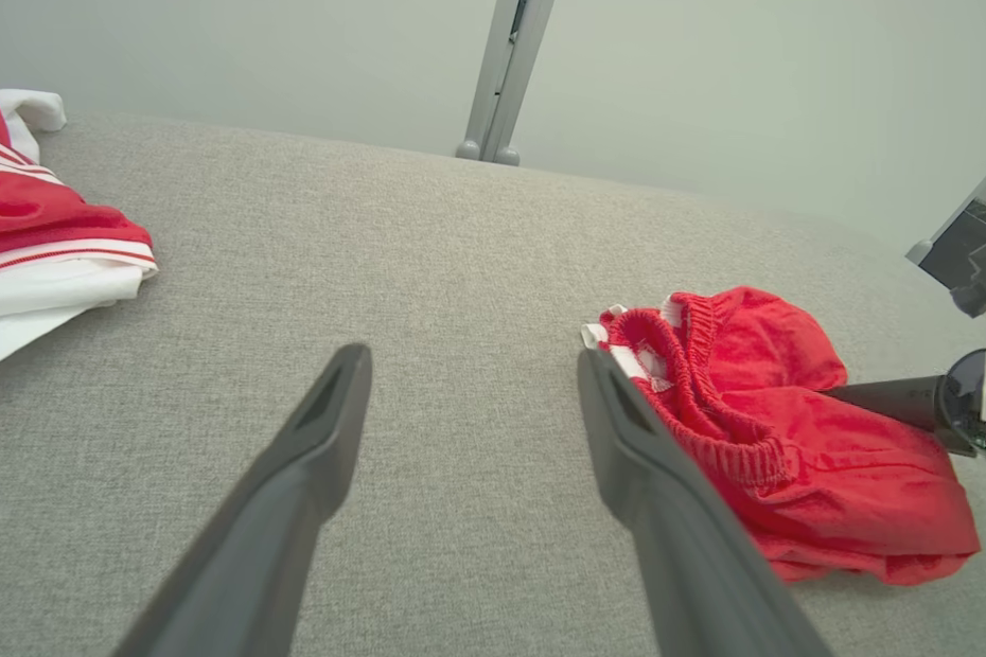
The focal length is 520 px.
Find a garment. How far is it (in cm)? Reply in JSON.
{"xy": [833, 478], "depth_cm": 21.8}
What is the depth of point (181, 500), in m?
0.193
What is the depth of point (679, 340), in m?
0.263
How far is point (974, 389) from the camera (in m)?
0.222
